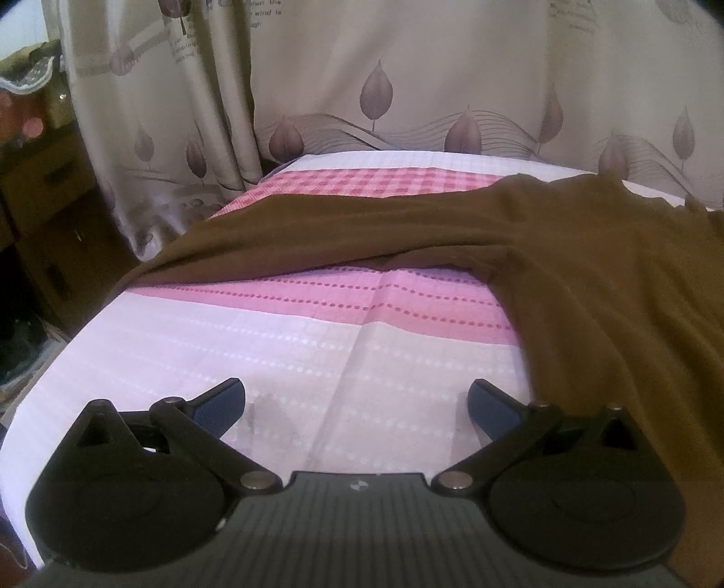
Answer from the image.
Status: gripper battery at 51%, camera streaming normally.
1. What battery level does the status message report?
The gripper battery is at 51%.
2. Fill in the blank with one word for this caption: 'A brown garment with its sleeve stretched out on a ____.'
Bed
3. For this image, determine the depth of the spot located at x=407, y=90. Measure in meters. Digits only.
0.422
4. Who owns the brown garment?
The photo doesn't show who owns it, so I can't tell.
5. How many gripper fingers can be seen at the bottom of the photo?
Two fingers
